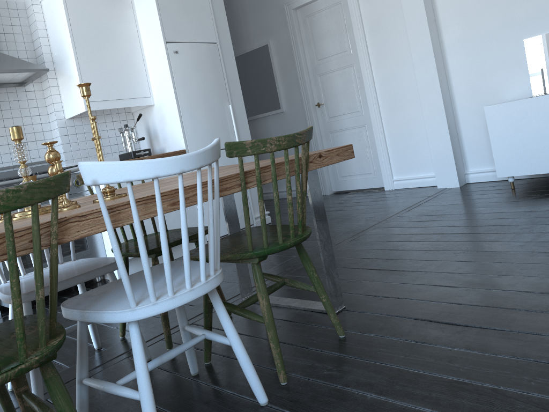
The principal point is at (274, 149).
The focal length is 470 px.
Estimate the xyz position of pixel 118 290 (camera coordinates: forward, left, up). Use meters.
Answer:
(1.46, 0.48, -0.43)

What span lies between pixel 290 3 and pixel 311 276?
183 inches

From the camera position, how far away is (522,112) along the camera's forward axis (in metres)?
3.78

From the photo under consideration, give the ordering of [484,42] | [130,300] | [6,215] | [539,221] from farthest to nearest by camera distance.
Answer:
[484,42] > [539,221] > [130,300] > [6,215]

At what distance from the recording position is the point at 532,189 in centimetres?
381

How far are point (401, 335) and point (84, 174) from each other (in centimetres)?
127

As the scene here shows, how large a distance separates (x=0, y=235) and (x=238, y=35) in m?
5.81

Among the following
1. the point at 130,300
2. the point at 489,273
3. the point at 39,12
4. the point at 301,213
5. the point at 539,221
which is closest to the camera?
the point at 130,300

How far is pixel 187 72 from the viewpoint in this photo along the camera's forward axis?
4.14m

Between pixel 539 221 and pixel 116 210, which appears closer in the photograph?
pixel 116 210

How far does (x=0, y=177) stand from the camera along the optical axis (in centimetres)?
373

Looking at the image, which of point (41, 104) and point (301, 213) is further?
point (41, 104)

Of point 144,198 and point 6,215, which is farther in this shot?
point 144,198

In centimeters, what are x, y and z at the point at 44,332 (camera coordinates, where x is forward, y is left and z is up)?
(107, 52, -41)

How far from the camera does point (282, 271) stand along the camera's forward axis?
2897 mm

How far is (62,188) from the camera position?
3.64 ft

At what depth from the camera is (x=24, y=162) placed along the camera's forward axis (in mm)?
1590

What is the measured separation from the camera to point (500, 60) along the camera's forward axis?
14.3 ft

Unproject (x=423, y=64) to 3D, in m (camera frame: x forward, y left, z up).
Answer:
(4.65, -1.46, 0.84)

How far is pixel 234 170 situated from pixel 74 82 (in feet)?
8.36

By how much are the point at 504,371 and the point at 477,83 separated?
3611mm

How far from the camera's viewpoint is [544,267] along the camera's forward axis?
6.96ft

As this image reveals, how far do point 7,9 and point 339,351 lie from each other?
3840mm
